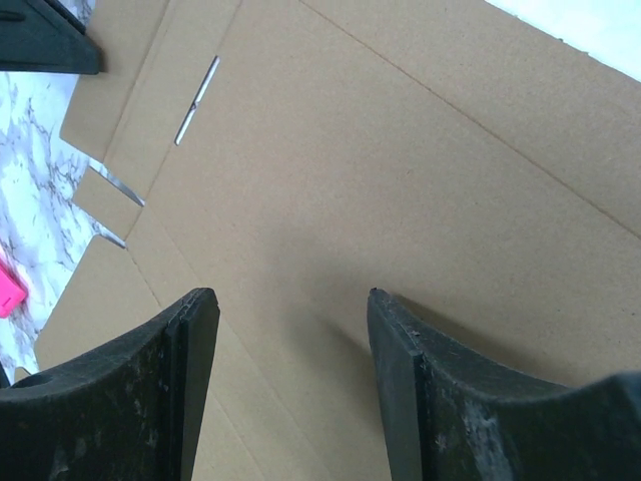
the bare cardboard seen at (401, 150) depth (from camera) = 0.152 m
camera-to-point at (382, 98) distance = 0.156 m
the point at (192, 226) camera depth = 0.217 m
